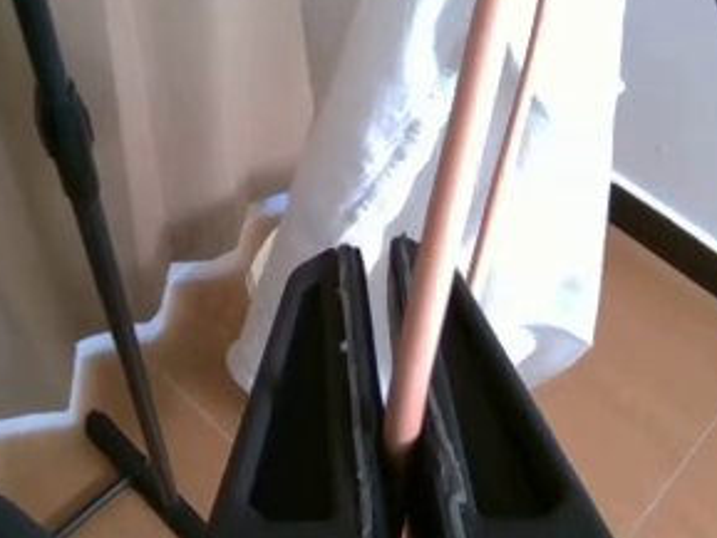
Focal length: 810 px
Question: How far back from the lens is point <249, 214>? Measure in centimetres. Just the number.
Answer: 144

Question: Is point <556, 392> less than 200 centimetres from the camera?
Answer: yes

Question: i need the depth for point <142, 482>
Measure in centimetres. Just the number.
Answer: 119

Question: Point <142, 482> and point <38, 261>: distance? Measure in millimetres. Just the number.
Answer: 361

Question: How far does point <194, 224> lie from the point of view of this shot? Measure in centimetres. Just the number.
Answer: 133

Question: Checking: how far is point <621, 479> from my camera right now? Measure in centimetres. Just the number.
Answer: 131

